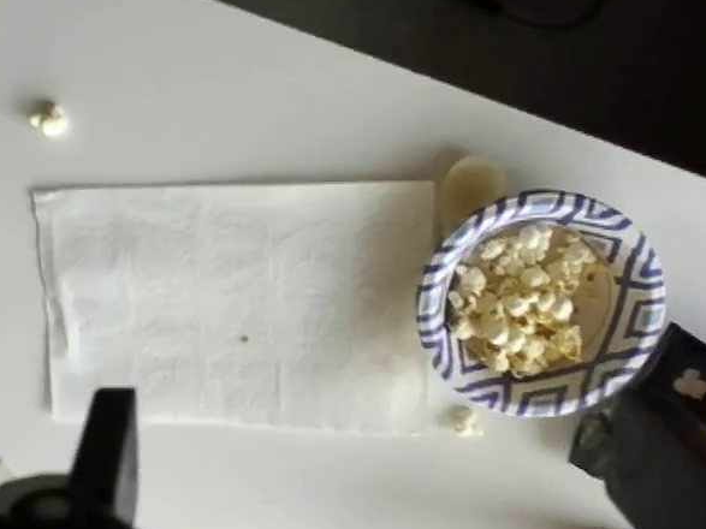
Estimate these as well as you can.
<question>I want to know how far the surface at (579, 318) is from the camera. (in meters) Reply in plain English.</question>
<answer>Measured from the camera, the surface at (579, 318) is 0.609 meters away.</answer>
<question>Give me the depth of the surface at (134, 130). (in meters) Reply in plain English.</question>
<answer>Looking through the camera, the surface at (134, 130) is about 0.593 meters away.</answer>
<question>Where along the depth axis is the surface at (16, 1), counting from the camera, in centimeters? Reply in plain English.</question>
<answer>In this image, the depth of the surface at (16, 1) is roughly 57.3 centimeters.</answer>
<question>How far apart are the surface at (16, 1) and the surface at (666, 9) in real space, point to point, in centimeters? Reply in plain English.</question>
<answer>The Euclidean distance from the surface at (16, 1) to the surface at (666, 9) measures 101.0 centimeters.</answer>
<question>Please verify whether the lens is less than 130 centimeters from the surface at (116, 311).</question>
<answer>Yes</answer>
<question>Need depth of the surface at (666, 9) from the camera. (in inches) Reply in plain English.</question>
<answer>In this image, the depth of the surface at (666, 9) is roughly 52.5 inches.</answer>
